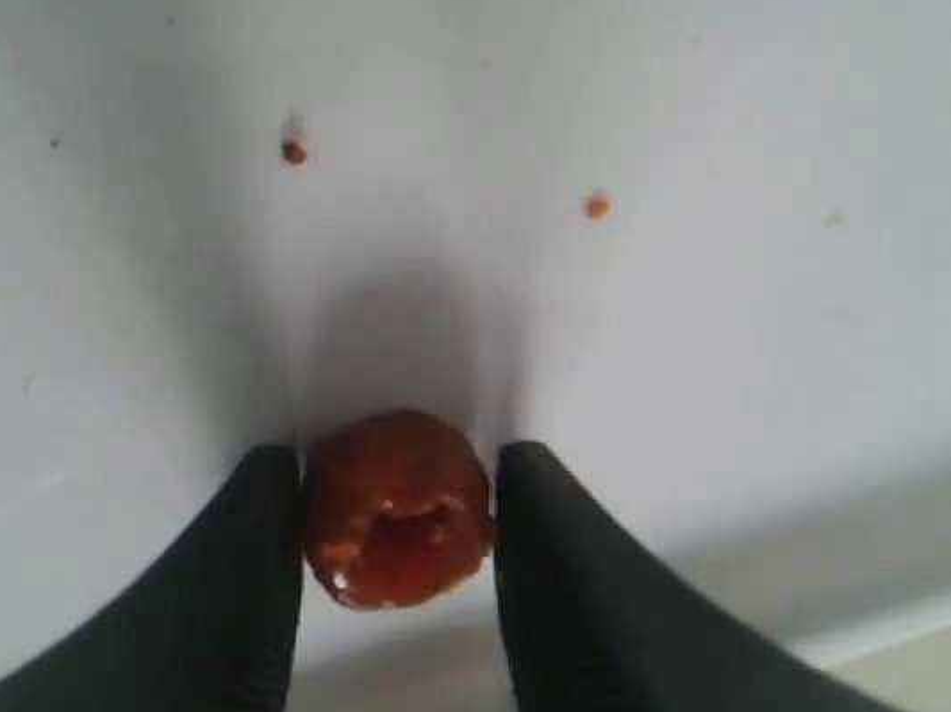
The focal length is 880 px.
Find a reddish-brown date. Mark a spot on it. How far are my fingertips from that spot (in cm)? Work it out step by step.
Where the fingertips would meet: at (401, 511), depth ≈ 12.0 cm
Reddish-brown date: at (398, 521), depth ≈ 10.7 cm
Forward = object depth − fingertip depth = 10.7 − 12.0 = -1.3 cm
Right of the fingertips ≈ 0.0 cm
Down from the fingertips ≈ -0.2 cm
Straight-line distance = √(forward² + right² + down²) = √((-1.3)² + 0.0² + (-0.2)²) = 1.3 cm
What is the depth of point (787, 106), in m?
0.125
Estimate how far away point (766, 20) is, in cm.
12.2
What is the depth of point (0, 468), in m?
0.118
